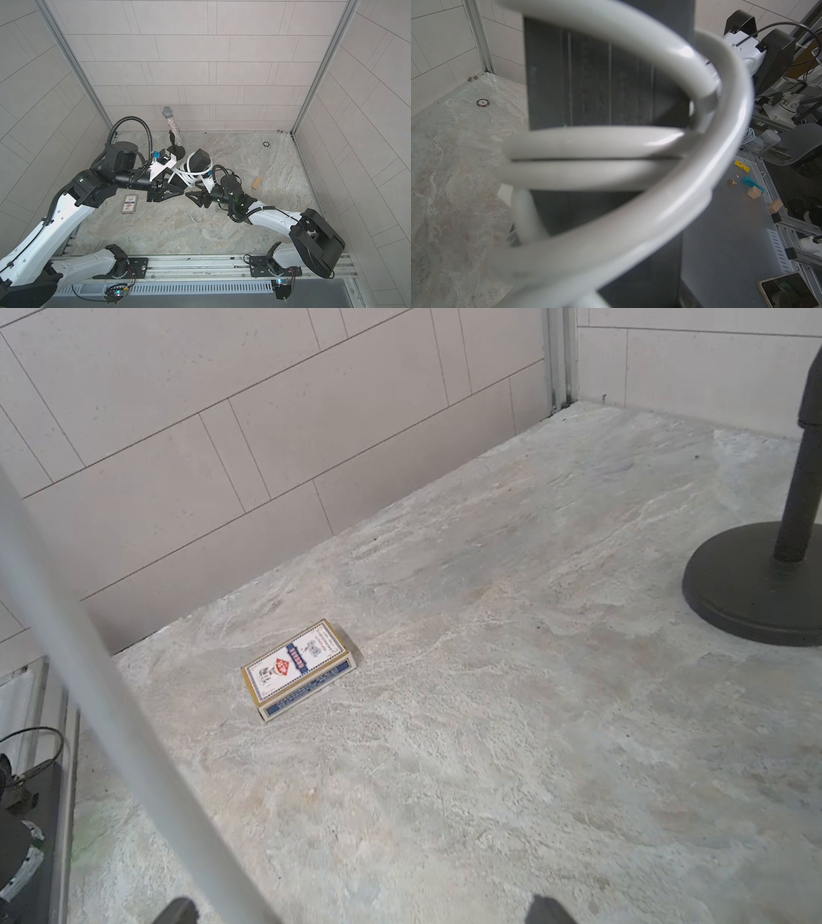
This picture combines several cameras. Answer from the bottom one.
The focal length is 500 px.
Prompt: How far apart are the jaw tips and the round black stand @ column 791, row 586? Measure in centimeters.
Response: ~37.5cm

